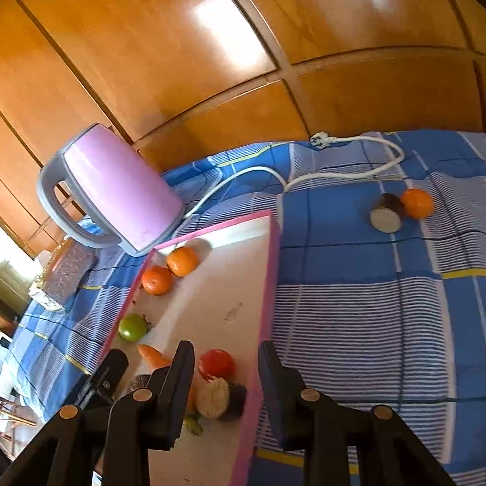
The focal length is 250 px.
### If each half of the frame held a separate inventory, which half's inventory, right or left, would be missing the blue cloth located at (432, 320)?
left

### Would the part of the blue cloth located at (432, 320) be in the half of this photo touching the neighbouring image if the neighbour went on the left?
no

